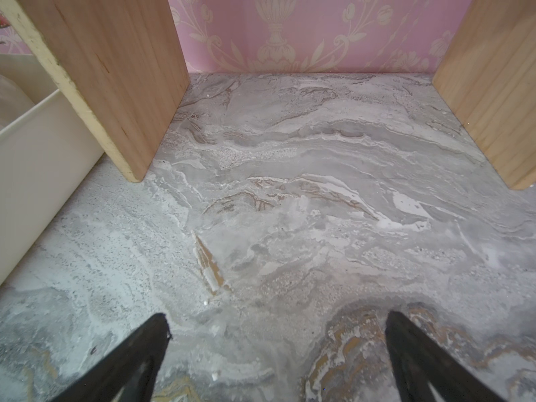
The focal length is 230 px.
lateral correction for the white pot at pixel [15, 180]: left
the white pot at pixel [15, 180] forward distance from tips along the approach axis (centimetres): 9.0
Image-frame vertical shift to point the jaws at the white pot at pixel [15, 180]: up
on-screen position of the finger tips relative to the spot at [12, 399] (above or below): above
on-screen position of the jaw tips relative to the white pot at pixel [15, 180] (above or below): below
